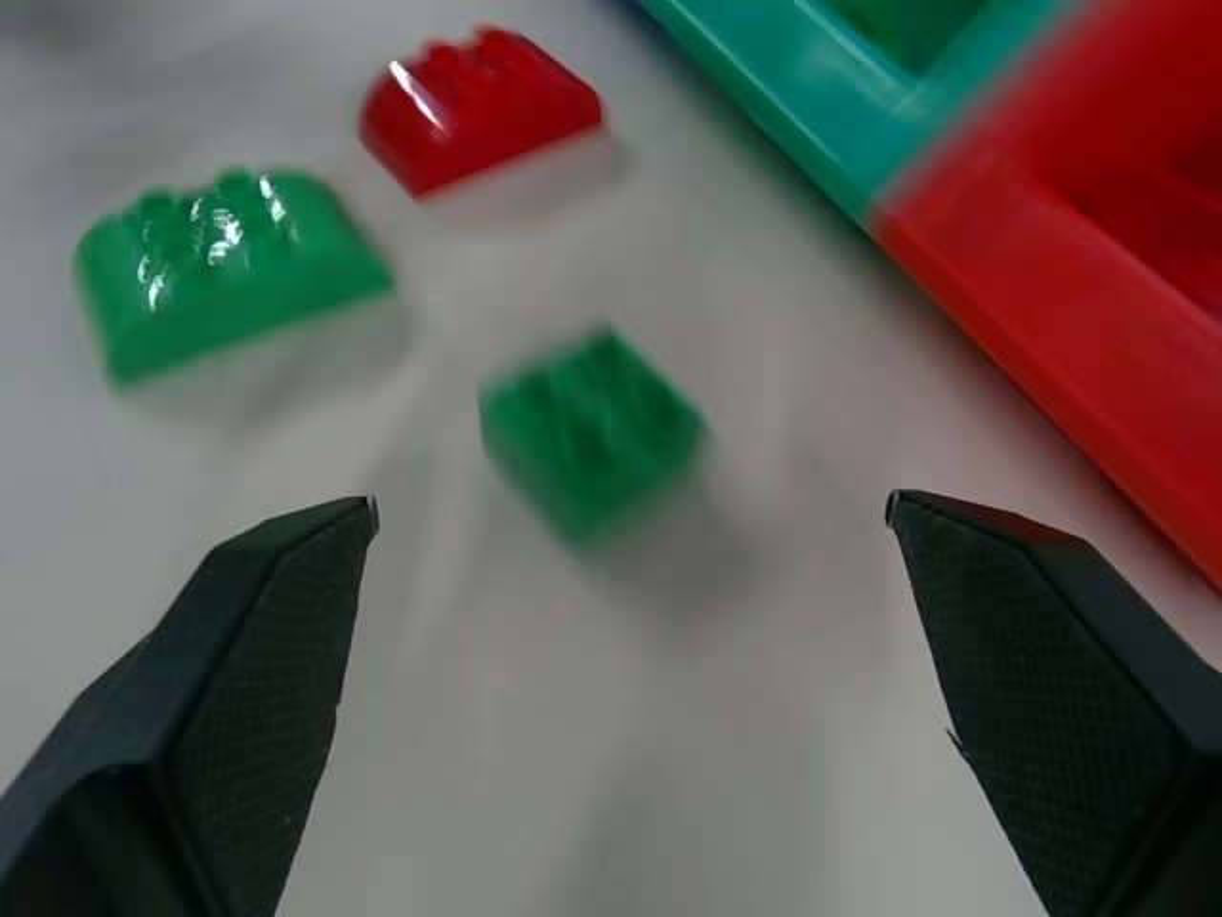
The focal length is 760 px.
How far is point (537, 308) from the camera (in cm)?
17.9
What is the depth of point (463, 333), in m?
0.173
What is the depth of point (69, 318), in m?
0.169
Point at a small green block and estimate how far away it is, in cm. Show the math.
Location: (590, 430)
Endpoints: (532, 363), (654, 505)
Size in pixels = √((654 − 532)² + (505 − 363)²) = 187 px
True size ≈ 3.6 cm
Depth = focal length × true size ÷ size in pixels = 760 × 3.6 ÷ 187 = 14.6 cm
